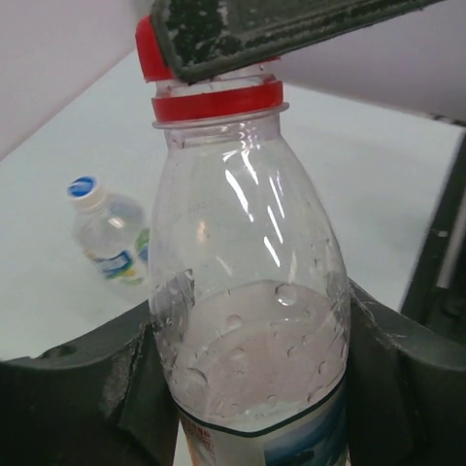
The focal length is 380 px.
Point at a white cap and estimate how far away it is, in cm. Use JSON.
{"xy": [85, 193], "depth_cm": 33.2}
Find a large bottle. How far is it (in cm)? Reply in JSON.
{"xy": [249, 306], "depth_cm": 8.5}
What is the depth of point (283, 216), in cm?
9.0
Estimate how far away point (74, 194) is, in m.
0.33
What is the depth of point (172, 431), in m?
0.11
